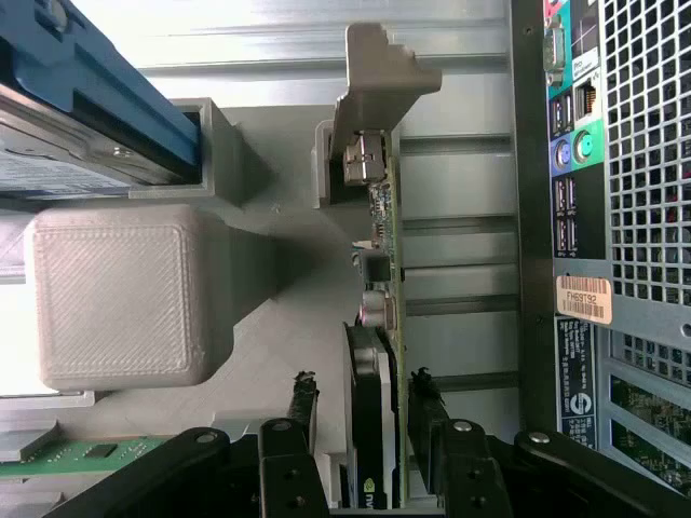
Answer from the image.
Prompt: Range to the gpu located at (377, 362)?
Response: 13.2 centimeters

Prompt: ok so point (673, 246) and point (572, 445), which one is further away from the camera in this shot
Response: Point (673, 246)

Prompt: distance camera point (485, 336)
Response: 21.3 centimeters

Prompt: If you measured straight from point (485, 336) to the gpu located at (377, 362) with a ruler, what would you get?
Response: 10.2 centimeters

